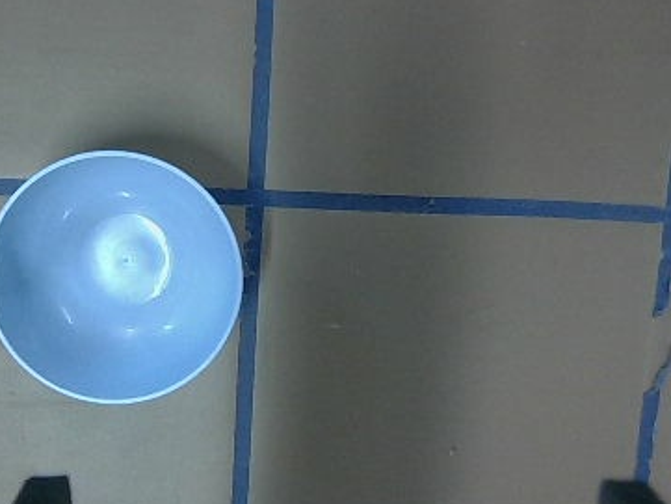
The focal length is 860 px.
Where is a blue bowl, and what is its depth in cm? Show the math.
Pixel: (112, 272)
Opposite edges: (112, 151), (112, 402)
Apparent size = 402 - 151 = 251 px
Real size ≈ 13.2 cm
Distance = focal length × real size / apparent size = 860 × 13.2 / 251 = 45.2 cm
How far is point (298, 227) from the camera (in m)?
0.502
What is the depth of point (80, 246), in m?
0.490
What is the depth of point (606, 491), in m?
0.142
